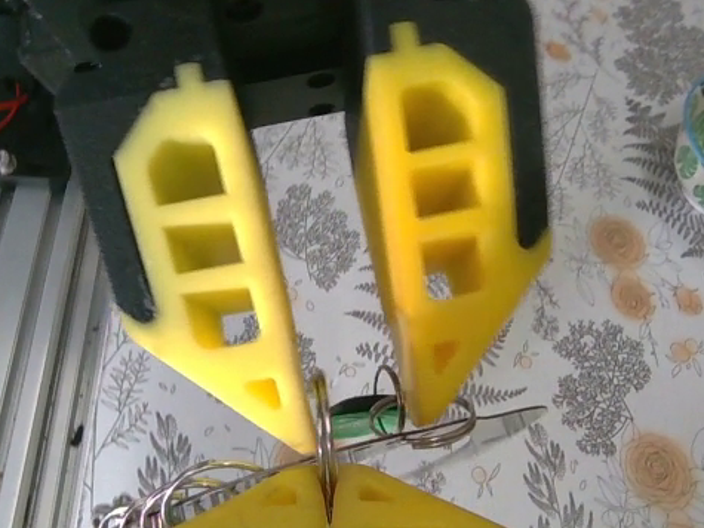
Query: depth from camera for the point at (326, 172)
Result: around 38.5 centimeters
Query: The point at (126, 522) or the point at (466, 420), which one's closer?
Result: the point at (126, 522)
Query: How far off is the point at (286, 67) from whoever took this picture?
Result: around 12.2 centimeters
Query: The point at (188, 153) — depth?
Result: around 9.0 centimeters
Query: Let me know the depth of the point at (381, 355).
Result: around 33.2 centimeters
